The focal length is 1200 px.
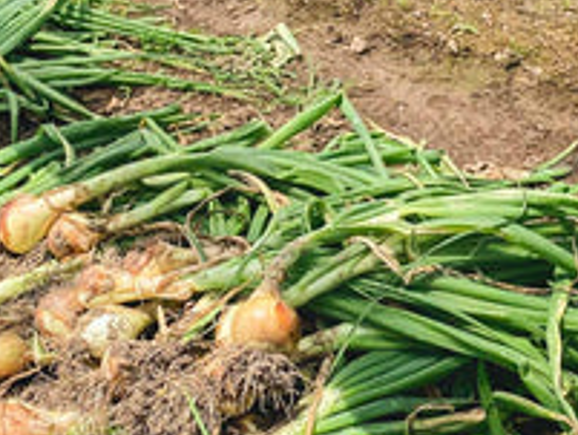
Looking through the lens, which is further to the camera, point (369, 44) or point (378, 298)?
point (369, 44)

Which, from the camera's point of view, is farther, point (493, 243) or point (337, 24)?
point (337, 24)

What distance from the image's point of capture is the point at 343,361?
71.4 inches

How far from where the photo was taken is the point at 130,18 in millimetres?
3049

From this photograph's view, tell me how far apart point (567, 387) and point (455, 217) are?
1.02ft

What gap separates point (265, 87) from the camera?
8.93 ft

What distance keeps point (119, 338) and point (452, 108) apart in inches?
45.5

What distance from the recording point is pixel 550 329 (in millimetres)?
1644

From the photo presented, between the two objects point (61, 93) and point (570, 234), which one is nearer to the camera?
point (570, 234)

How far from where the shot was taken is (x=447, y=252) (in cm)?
180

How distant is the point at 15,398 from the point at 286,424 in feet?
1.38

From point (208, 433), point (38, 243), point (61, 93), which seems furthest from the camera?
point (61, 93)

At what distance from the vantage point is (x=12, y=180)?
7.42ft

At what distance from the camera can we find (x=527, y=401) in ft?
5.35

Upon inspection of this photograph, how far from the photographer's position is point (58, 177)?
2.20 meters

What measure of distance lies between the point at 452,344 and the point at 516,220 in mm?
244

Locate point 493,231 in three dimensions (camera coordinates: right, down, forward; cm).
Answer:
(30, 2, 175)

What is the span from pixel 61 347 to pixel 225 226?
35 cm

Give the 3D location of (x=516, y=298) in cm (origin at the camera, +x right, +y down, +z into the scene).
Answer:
(33, 12, 172)

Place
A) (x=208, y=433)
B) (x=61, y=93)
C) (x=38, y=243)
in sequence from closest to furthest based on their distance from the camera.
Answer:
1. (x=208, y=433)
2. (x=38, y=243)
3. (x=61, y=93)

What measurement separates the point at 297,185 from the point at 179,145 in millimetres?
279

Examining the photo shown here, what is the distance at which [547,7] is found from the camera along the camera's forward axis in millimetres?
3082

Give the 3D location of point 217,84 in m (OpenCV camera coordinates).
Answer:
(-0.16, -0.29, 2.67)
